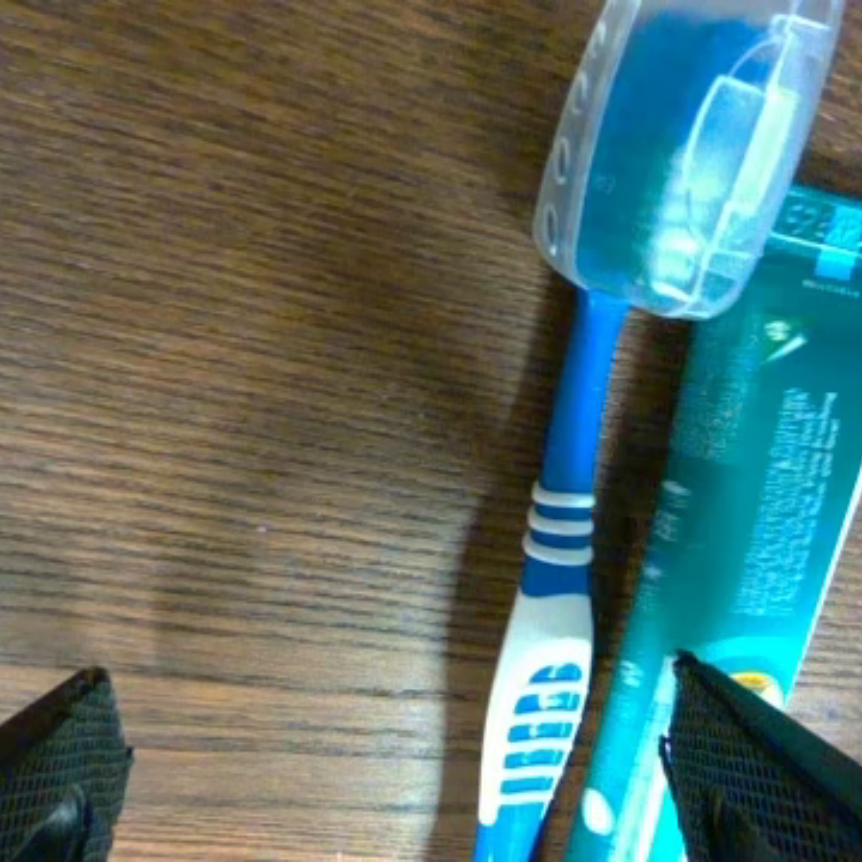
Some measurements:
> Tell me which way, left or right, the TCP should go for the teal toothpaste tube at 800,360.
Right
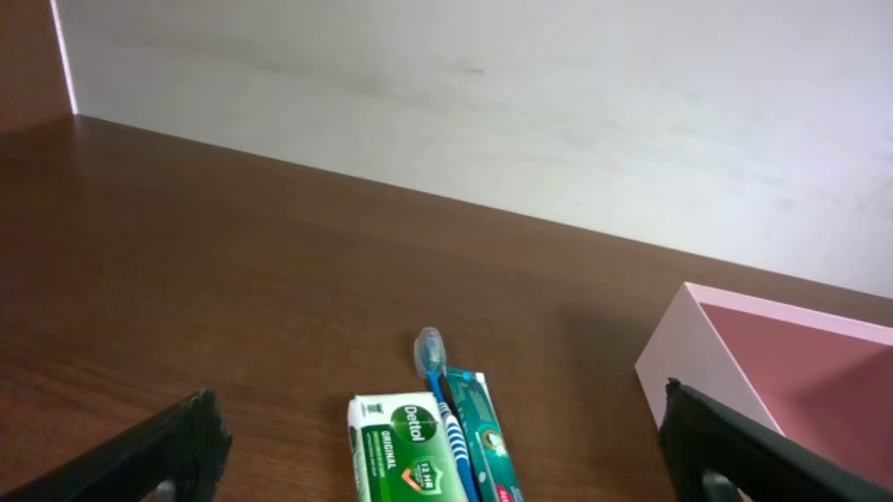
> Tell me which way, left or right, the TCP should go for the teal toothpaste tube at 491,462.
Right
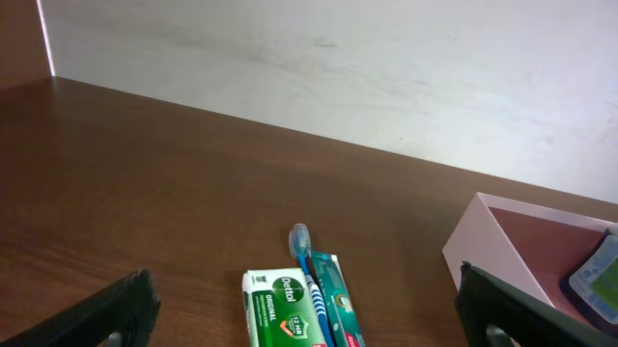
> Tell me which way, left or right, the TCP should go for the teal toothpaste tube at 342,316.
Right
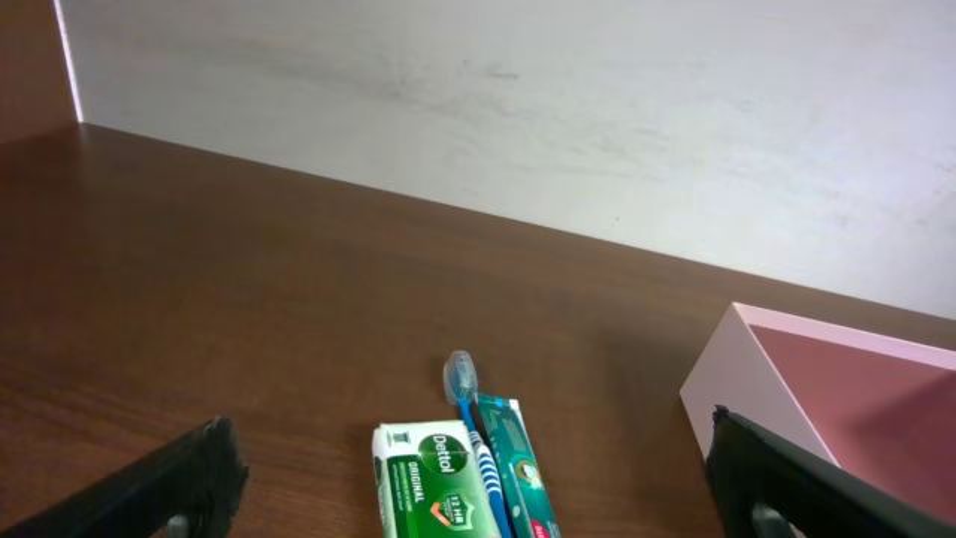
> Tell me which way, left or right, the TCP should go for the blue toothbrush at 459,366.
Left
